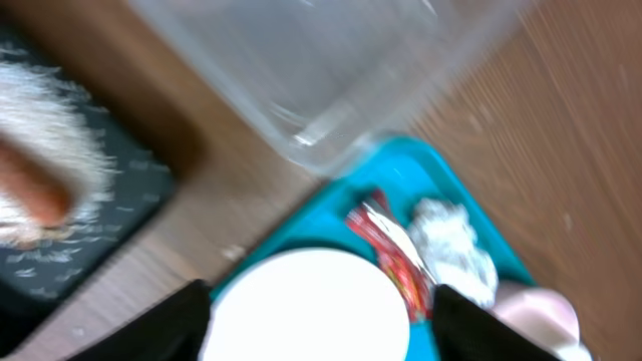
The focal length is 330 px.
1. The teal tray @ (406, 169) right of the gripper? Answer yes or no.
yes
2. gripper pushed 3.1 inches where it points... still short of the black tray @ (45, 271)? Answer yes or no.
yes
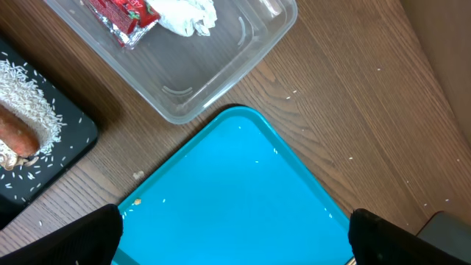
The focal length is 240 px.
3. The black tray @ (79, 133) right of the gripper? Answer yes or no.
no
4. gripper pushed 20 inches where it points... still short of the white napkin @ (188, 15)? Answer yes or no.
no
